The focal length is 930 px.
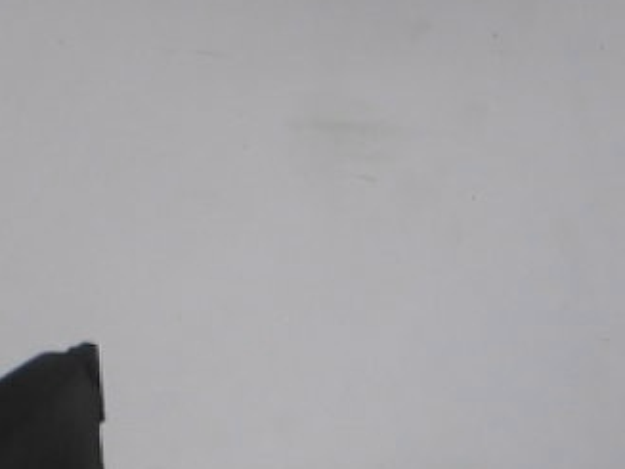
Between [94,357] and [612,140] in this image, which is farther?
[612,140]

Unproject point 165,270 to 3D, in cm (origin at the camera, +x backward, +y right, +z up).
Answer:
(-33.0, -5.0, -1.2)

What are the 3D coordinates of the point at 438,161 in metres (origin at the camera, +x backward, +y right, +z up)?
(-0.340, 0.046, 0.027)

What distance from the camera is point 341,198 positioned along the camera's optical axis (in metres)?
0.34

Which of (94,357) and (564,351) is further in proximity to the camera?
(564,351)

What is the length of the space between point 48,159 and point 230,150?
2.48 inches

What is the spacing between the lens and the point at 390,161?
34.1 centimetres

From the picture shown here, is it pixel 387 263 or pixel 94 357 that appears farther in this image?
pixel 387 263

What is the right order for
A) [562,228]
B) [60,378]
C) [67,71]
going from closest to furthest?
1. [60,378]
2. [562,228]
3. [67,71]

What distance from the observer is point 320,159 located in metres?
0.34

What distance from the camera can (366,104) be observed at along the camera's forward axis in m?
0.35

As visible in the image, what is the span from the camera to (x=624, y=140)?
0.34 m

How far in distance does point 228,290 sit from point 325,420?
55 mm

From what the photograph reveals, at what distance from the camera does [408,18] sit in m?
0.36

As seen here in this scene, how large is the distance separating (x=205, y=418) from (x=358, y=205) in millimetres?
88

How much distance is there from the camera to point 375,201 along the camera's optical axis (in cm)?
33.5

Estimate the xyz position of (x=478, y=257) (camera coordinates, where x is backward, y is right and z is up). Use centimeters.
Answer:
(-32.6, 5.8, -0.8)

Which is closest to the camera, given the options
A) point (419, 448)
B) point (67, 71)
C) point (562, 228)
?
point (419, 448)

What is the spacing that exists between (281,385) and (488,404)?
0.223ft

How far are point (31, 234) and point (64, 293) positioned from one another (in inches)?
0.99

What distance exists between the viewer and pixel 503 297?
1.051ft

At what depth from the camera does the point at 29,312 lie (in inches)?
12.84

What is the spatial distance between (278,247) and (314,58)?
7.8cm
